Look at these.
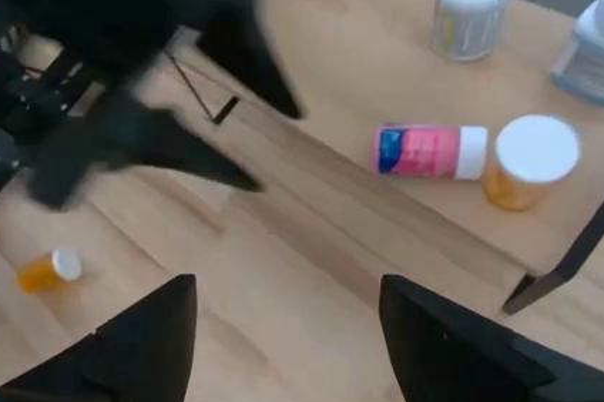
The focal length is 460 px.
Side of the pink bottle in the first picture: right.
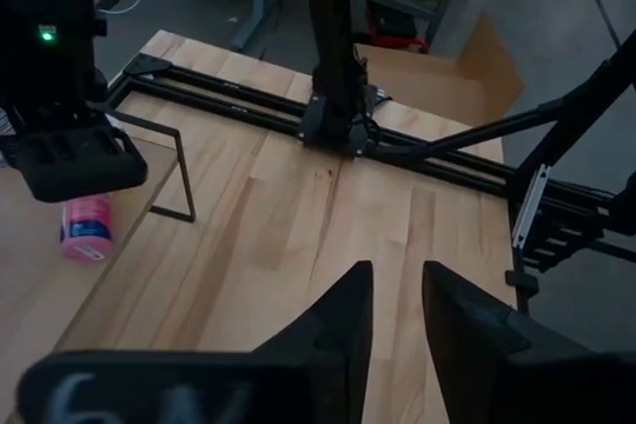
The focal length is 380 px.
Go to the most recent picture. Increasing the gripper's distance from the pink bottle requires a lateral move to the right.
